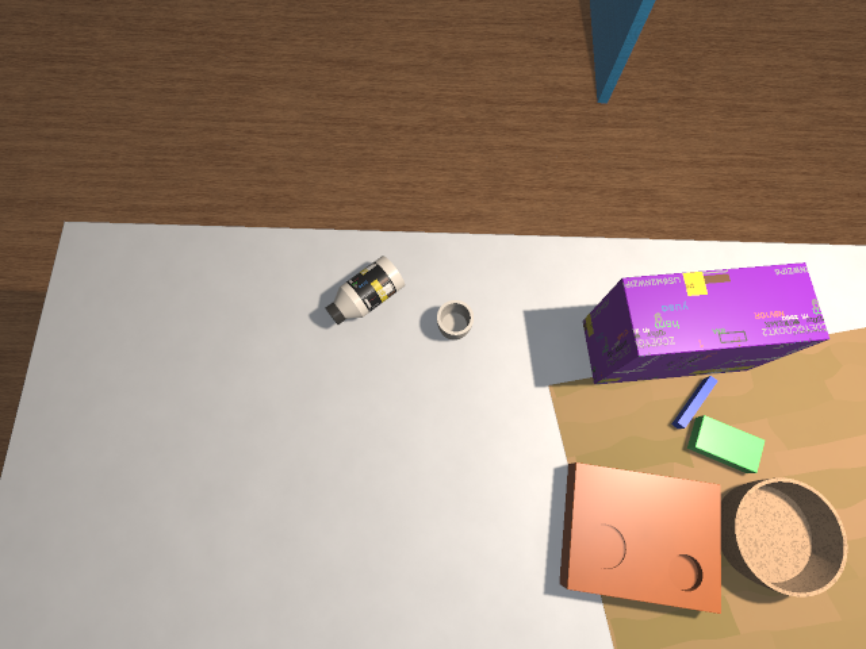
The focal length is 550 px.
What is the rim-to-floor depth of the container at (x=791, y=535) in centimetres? 5
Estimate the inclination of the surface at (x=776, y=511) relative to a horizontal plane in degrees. 0
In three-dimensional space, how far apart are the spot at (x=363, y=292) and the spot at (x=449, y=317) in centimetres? 13
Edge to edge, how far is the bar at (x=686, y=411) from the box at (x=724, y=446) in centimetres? 1
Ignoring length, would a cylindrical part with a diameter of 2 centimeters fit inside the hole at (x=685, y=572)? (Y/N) Y.
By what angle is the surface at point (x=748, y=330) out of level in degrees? 0
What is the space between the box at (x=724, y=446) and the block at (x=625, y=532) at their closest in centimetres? 4
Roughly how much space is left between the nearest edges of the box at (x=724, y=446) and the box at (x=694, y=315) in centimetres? 6
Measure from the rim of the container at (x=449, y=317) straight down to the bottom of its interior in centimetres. 3
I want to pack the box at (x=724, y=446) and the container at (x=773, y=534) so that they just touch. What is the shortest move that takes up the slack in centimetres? 1
